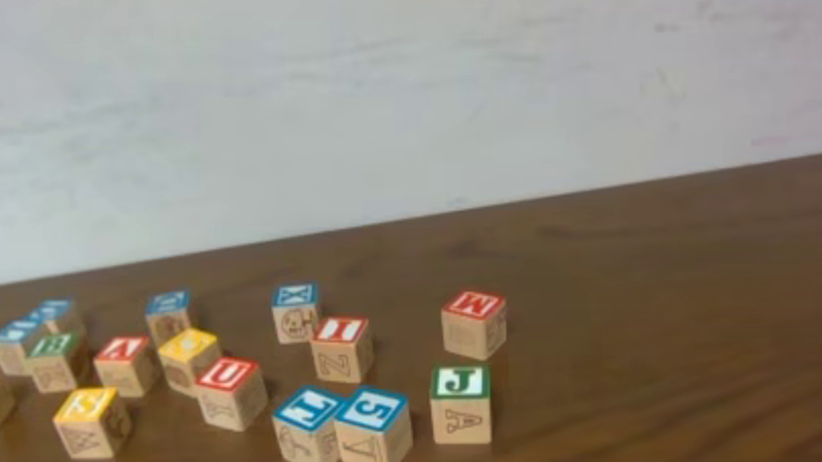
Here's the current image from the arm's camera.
> Suppose the butterfly cube at (304,414) leans over sideways onto the yellow-faced cube at (94,424). Which side of the butterfly cube at (304,414) should be propped, left or right, camera's view?
Left.
> Would a robot be mistaken if it reported that the yellow-faced cube at (94,424) appears left of the butterfly cube at (304,414) in the camera image?
No.
